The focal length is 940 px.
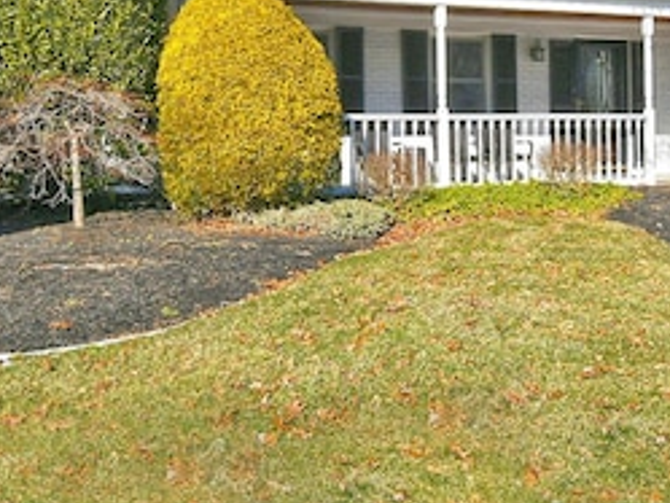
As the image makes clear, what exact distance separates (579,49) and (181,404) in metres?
11.4

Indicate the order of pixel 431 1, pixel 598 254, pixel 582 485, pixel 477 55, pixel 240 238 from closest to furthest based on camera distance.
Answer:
1. pixel 582 485
2. pixel 598 254
3. pixel 240 238
4. pixel 431 1
5. pixel 477 55

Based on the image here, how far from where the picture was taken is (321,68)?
989 centimetres

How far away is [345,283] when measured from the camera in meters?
6.91

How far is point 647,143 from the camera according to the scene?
41.1 feet

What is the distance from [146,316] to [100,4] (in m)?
5.05

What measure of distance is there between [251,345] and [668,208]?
607 centimetres

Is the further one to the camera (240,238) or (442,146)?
(442,146)

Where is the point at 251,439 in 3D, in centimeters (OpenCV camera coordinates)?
(-36, 83, 449)

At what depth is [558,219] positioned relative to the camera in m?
9.31

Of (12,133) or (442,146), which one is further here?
(442,146)

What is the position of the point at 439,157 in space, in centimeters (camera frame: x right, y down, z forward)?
(135, -120, 1191)

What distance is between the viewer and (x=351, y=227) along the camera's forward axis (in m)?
9.14

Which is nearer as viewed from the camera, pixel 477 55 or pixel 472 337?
pixel 472 337

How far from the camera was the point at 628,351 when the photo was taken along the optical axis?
516 cm

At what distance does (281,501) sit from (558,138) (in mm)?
10033

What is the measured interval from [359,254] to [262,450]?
3940 mm

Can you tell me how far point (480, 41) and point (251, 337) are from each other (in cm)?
953

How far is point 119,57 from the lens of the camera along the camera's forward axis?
34.5 feet

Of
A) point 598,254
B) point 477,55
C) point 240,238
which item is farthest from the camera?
point 477,55

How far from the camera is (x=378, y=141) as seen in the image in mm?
12342

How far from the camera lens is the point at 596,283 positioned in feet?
21.2

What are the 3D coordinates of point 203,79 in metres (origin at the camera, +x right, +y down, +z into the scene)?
(-1.29, -1.72, 9.45)
